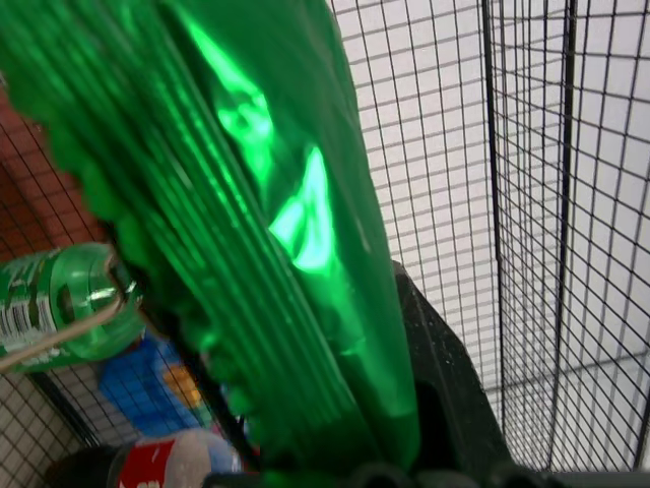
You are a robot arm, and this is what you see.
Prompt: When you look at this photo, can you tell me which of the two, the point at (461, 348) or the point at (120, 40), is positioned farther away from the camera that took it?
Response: The point at (461, 348)

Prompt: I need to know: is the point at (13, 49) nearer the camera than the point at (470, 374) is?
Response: Yep

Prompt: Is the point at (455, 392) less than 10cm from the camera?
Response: Yep

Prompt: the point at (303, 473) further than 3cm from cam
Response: Yep

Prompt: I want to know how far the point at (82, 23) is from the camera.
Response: Roughly 4.3cm

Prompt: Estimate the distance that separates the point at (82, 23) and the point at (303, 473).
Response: Roughly 6.6cm

